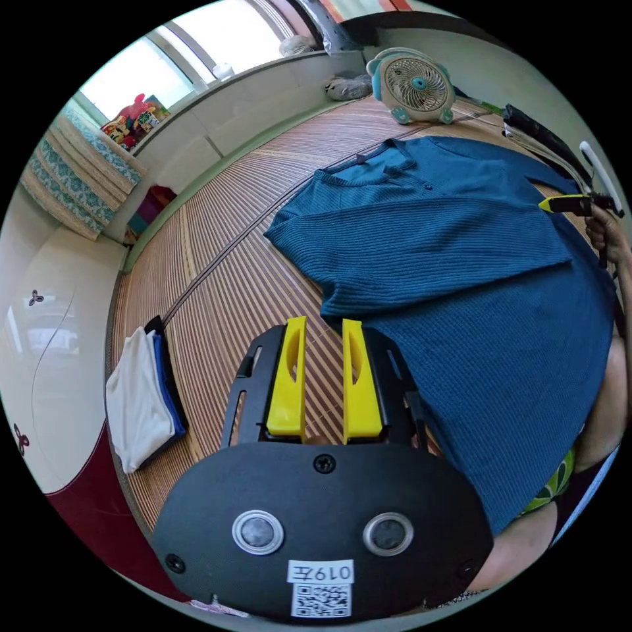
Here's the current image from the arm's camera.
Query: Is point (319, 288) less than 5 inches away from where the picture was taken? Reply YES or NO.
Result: NO.
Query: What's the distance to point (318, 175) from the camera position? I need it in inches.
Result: 13.5 inches.
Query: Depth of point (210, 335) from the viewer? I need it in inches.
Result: 12.9 inches.
